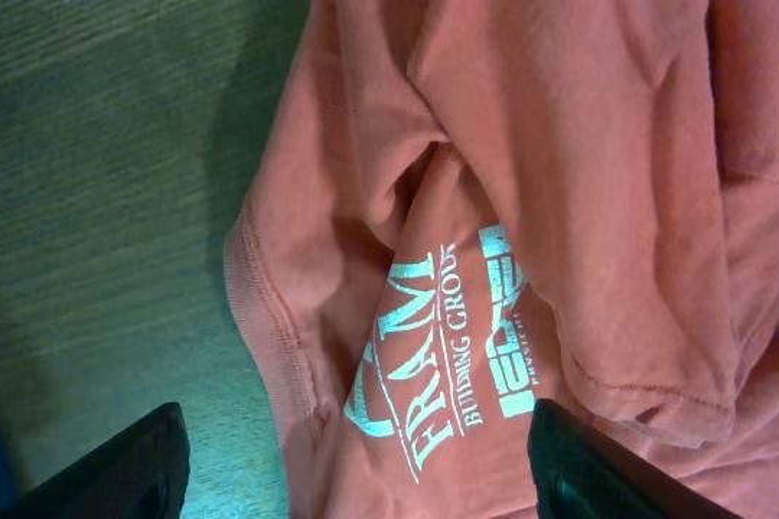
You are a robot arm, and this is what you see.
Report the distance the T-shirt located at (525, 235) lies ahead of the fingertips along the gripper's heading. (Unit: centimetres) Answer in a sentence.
The fingertips would draw level with the T-shirt located at (525, 235) after a forward move of 6.5 centimetres.
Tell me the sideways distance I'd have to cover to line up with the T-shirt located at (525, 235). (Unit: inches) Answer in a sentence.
For the fingers to line up with the T-shirt located at (525, 235), the hand should shift 2.1 inches to the right.
